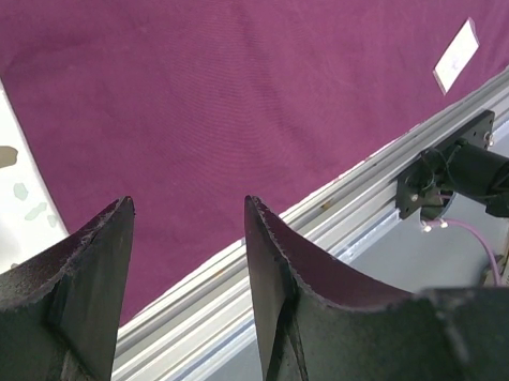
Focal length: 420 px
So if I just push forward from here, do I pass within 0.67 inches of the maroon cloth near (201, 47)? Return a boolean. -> false
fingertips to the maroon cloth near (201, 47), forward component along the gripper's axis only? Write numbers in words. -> five inches
